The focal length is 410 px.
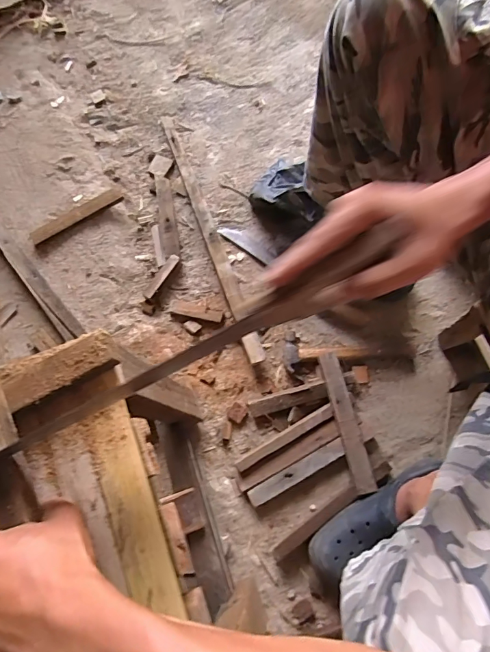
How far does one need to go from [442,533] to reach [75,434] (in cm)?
31.2

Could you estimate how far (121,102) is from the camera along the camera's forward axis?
39.58 inches

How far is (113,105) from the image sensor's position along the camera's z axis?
1.00 metres

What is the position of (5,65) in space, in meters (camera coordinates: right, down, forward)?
(-0.602, -0.657, 1.027)

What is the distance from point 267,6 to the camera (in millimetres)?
1076

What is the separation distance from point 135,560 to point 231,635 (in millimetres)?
126

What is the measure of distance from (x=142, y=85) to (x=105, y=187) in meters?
0.31

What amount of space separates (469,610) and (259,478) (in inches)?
18.84

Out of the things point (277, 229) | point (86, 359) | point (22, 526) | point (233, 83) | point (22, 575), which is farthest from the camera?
point (233, 83)

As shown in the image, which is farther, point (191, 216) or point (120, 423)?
point (191, 216)

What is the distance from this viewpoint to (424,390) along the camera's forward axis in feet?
2.48

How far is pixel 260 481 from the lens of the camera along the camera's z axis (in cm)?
71.7

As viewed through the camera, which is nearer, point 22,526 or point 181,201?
point 22,526

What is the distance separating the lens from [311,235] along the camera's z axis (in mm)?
267

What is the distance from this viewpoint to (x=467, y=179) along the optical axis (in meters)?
0.30

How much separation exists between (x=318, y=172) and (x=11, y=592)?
605mm

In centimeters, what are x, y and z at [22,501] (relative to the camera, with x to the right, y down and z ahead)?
(-16.5, 13.1, 30.3)

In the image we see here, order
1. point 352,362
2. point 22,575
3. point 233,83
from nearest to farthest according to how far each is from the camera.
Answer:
point 22,575 → point 352,362 → point 233,83

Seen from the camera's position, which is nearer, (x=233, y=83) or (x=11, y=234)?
(x=11, y=234)

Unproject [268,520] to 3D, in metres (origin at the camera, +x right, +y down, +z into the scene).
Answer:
(0.041, 0.342, 0.717)

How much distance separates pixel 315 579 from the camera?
0.68m

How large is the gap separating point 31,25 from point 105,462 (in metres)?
1.22

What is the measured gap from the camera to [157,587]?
0.32 m
